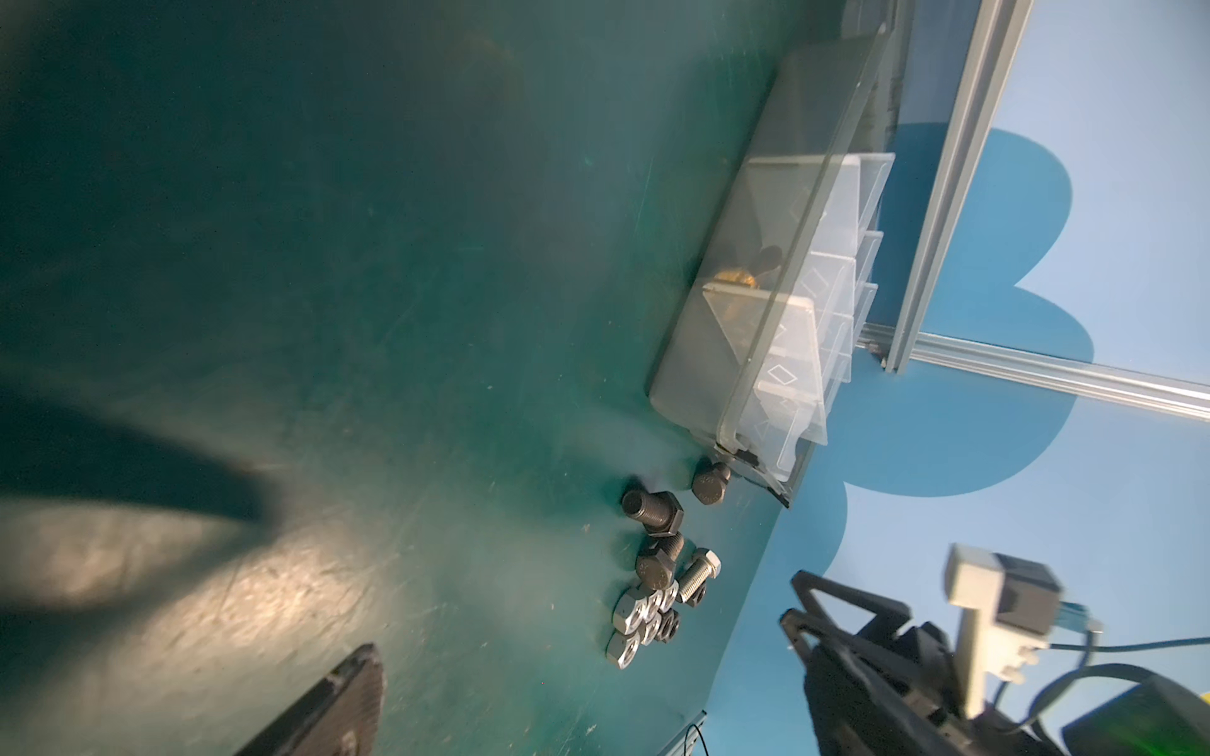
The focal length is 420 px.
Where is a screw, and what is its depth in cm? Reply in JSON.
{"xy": [708, 565], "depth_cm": 36.6}
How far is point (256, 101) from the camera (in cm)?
7.2
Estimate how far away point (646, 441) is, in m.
0.234
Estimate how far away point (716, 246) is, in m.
0.210
